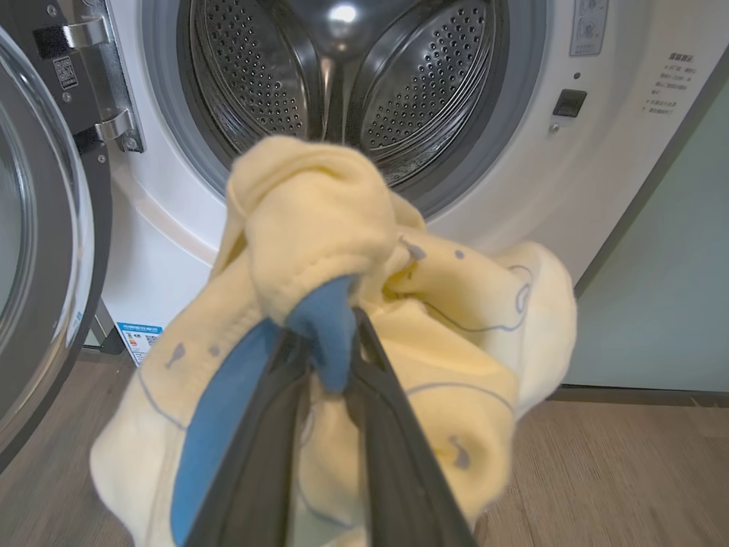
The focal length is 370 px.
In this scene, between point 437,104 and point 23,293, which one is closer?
point 23,293

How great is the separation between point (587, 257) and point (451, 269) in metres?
0.384

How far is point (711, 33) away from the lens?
0.280 meters

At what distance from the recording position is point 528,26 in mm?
289

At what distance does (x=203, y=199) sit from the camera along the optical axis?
391 millimetres

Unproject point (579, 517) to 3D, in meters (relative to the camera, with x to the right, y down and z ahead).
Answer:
(0.304, 0.346, 0.546)

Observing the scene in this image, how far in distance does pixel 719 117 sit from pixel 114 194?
0.575m

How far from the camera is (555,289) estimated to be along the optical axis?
149 mm

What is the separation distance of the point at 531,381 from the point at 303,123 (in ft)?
1.041

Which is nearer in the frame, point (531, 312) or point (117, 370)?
point (531, 312)

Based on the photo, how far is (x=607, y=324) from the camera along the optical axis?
514mm

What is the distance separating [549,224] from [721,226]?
189 mm

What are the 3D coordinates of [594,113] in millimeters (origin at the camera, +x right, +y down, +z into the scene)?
(200, -139, 333)

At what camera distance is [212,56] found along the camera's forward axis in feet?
1.022

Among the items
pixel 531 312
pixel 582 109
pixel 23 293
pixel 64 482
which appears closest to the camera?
pixel 531 312

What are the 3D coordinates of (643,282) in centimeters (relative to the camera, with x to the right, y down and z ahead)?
(33.1, 1.1, 46.3)

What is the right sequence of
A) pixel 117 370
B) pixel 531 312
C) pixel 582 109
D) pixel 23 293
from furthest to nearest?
pixel 117 370 > pixel 582 109 > pixel 23 293 > pixel 531 312

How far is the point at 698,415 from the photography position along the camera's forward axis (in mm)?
713

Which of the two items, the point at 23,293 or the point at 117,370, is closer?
the point at 23,293

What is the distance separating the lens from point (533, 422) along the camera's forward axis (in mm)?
650

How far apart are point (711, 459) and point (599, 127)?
0.656 metres

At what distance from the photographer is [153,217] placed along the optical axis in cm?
39.2

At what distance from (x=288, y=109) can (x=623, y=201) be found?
343 millimetres
